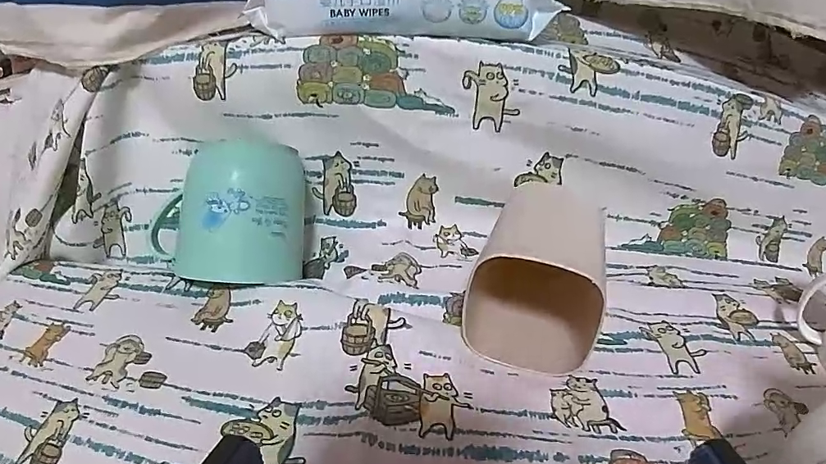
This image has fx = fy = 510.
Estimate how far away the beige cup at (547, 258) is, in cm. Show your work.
Actual size ~ 11.0 cm
Opposite edges: (515, 367), (568, 190)
Apparent size = sqrt((568 - 515)**2 + (367 - 190)**2) = 185 px
Depth = focal length * actual size / apparent size = 510 * 11.0 / 185 = 30.3 cm
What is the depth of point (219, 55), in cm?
29.1
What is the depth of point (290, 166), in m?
0.308
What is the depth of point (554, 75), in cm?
32.4
